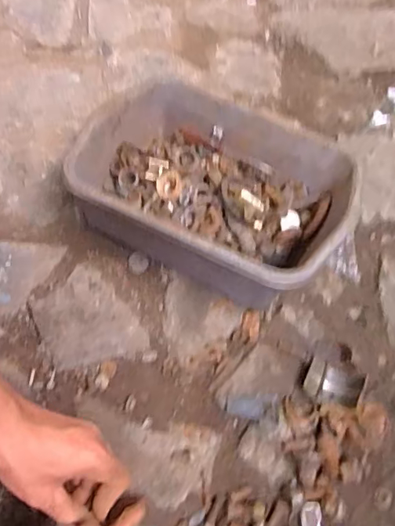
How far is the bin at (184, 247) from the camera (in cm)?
64.5
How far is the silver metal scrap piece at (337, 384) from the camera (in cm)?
57.8
